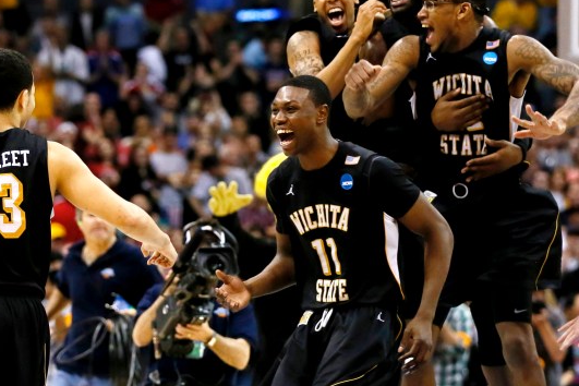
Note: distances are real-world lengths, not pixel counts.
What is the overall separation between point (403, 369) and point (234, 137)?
1208 centimetres

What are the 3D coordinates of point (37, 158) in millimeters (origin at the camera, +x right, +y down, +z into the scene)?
(-1291, -176, 7251)

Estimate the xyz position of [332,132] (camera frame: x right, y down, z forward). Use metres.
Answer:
(0.27, -0.39, 9.19)

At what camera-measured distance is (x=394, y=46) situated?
875cm

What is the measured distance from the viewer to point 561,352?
13311 mm

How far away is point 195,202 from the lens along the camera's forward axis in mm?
17896

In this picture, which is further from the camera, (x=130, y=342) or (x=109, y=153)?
(x=109, y=153)

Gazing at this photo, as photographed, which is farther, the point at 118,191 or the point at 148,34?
the point at 148,34

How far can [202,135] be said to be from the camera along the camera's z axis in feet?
65.6

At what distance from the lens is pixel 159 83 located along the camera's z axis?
73.1ft

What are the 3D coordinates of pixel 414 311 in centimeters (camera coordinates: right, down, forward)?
(77, 73, 875)

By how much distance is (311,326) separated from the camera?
26.3 feet

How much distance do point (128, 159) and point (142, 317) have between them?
8454 mm

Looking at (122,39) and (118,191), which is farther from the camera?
(122,39)

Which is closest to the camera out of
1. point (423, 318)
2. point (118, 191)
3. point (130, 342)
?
point (423, 318)

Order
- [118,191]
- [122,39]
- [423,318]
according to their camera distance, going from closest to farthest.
[423,318]
[118,191]
[122,39]

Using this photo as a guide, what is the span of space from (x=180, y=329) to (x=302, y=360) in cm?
203

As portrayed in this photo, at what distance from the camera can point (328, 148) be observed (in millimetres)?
8034

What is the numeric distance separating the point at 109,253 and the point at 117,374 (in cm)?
100

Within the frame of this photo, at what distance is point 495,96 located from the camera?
8705mm

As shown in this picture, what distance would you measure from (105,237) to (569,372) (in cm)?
627

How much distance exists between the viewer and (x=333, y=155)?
317 inches

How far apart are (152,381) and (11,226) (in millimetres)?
3606
